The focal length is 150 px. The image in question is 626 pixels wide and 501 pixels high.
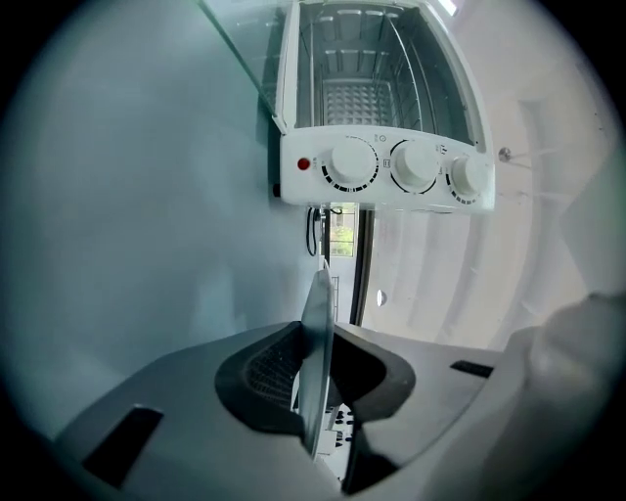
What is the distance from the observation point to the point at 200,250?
0.270 feet

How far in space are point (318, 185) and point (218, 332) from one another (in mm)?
155

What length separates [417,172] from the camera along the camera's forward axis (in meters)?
0.11

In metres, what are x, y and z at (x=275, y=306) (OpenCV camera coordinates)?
(-0.053, 0.082, 0.209)

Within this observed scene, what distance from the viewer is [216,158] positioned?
0.278 feet

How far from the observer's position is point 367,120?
29.8 cm

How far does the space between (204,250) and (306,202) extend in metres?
0.10

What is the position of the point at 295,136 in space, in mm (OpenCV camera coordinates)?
(-15, -116, 127)

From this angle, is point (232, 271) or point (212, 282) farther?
point (232, 271)

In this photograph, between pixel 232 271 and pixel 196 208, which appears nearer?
pixel 196 208

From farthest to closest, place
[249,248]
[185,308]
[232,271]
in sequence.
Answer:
[249,248], [232,271], [185,308]

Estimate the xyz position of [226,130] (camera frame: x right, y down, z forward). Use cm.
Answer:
(-6.5, -9.3, 8.6)

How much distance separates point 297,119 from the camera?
0.14 metres

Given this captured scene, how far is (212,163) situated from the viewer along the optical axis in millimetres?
82

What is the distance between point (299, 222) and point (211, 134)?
0.816ft

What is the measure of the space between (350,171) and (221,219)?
0.11 m

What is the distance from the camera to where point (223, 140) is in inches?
3.39

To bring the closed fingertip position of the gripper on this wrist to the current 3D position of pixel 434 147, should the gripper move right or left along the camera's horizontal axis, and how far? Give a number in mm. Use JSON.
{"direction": "right", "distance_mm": 114}

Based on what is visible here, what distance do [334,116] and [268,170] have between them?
1.033 feet

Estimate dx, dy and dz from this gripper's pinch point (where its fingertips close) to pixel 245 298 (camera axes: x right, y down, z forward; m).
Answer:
(-0.072, -0.006, 0.026)

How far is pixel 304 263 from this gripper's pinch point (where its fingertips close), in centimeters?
27.2

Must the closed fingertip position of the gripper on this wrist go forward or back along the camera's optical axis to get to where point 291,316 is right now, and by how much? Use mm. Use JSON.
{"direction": "forward", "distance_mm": 178}

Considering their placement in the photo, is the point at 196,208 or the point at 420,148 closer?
the point at 196,208

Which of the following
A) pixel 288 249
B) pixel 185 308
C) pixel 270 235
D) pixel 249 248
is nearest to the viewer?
pixel 185 308

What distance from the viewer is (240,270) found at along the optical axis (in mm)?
126

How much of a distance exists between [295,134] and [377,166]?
0.284 ft

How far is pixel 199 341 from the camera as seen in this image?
0.08 m
